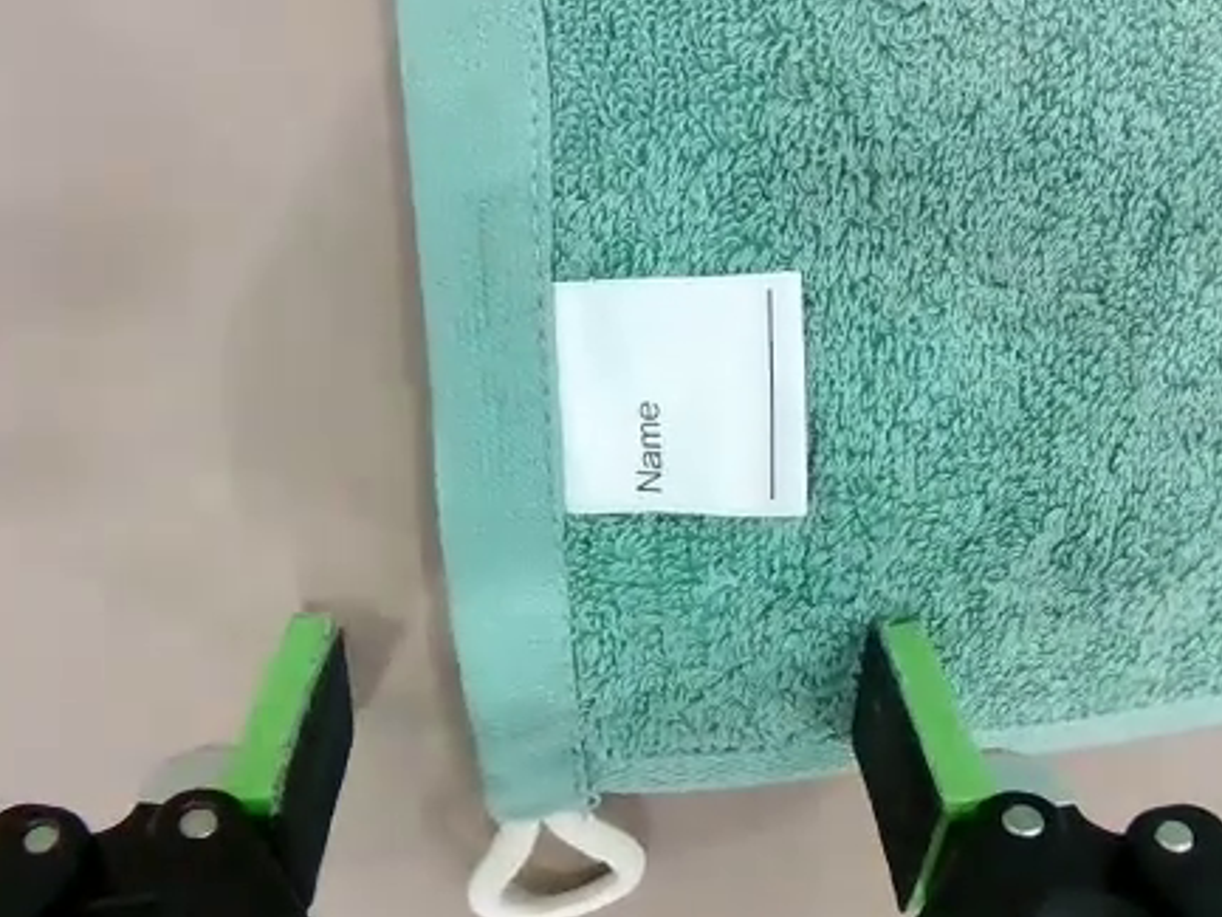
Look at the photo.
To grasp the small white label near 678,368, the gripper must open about 1.2 inches.
